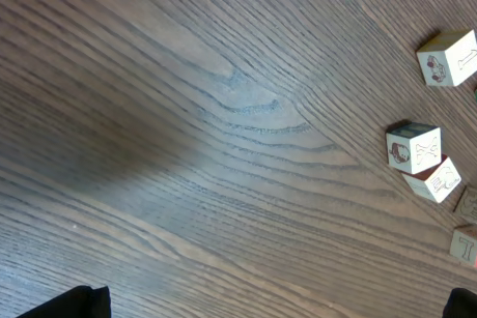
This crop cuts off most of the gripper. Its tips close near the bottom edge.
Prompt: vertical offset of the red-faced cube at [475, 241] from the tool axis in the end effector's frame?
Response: down: 12.0 cm

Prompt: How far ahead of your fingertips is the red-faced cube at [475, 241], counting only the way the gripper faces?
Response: 20.2 cm

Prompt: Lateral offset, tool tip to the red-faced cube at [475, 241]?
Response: right: 20.9 cm

